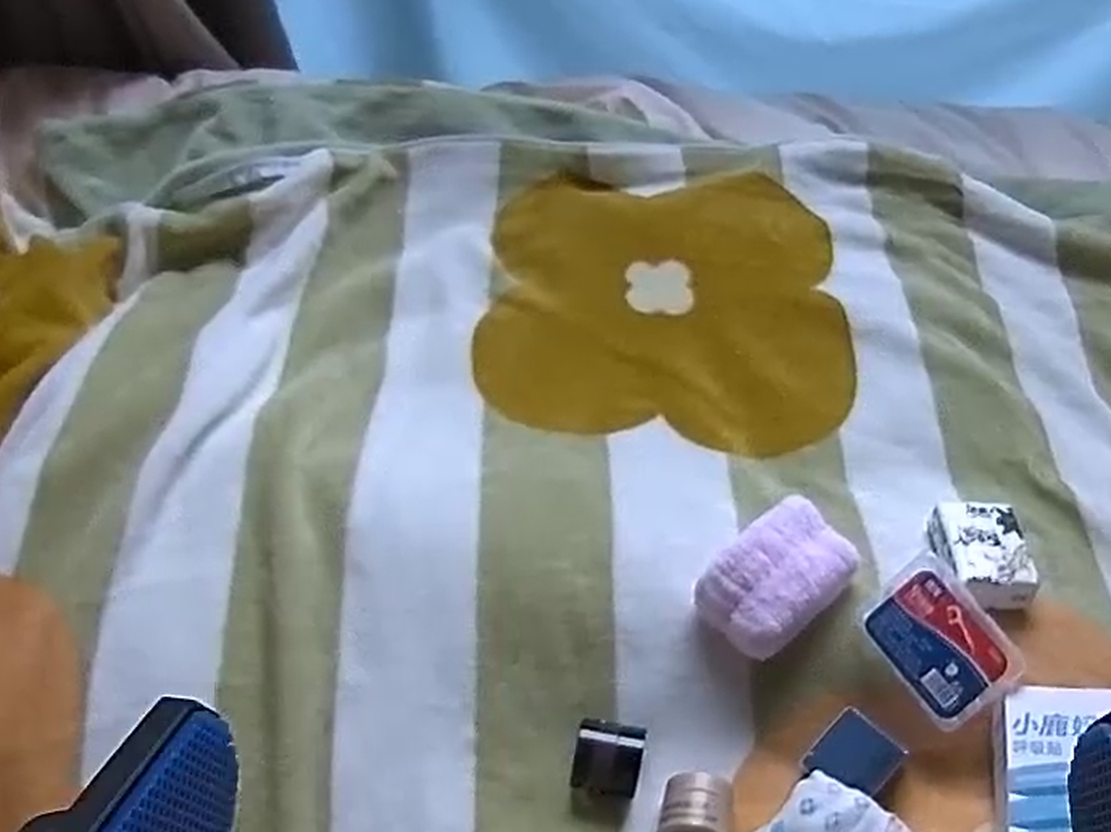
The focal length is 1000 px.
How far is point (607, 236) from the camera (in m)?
0.711
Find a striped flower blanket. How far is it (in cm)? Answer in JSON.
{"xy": [353, 415], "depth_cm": 59.3}
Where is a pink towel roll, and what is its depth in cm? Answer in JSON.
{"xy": [784, 568], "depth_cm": 50.4}
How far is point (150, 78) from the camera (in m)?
0.787
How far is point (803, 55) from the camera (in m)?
1.060
